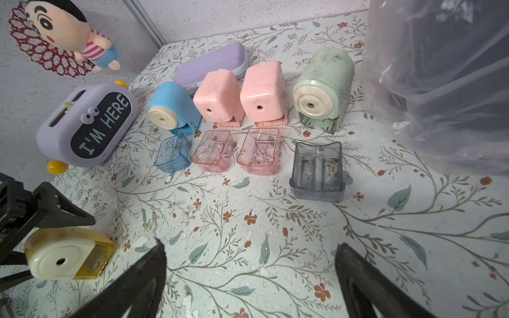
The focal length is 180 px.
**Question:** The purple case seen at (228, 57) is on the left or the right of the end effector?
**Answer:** Hmm, left.

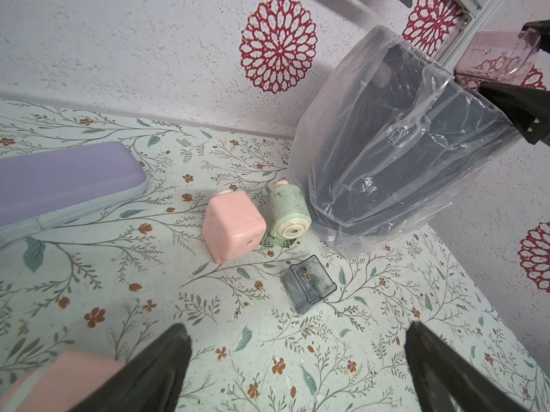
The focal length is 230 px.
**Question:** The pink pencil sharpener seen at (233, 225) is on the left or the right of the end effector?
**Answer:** Hmm, left.

